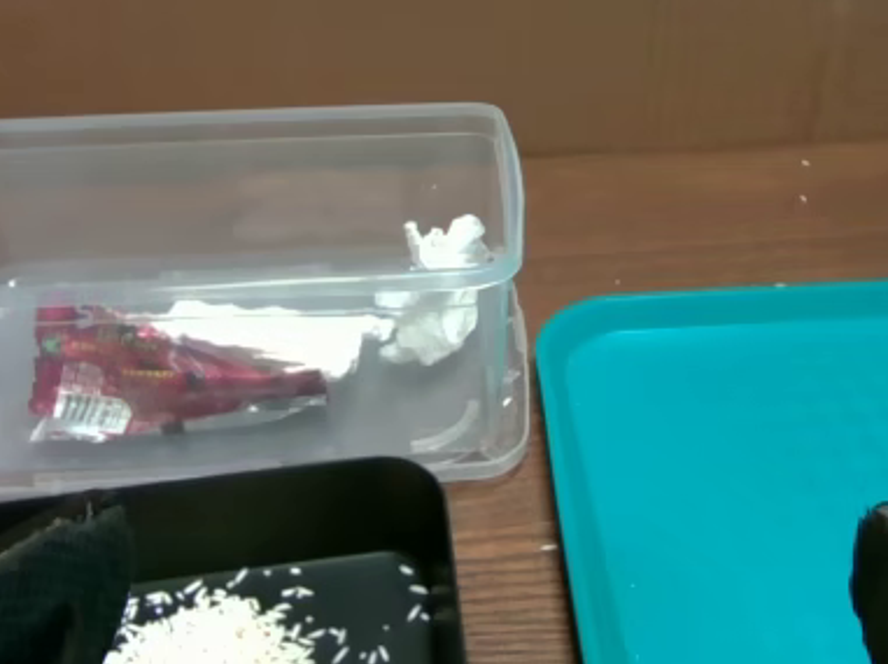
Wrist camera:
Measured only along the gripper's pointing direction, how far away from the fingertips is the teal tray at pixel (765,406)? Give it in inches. About 8.5 in, forward only.
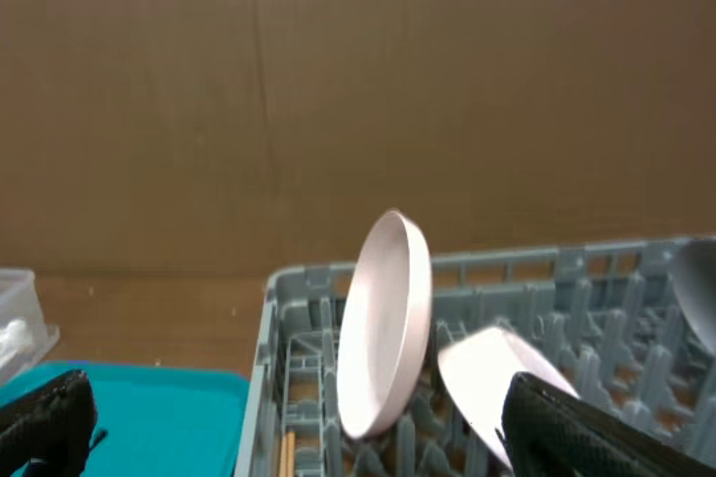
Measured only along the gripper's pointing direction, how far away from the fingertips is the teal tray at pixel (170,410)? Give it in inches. About 10.3 in, forward only.
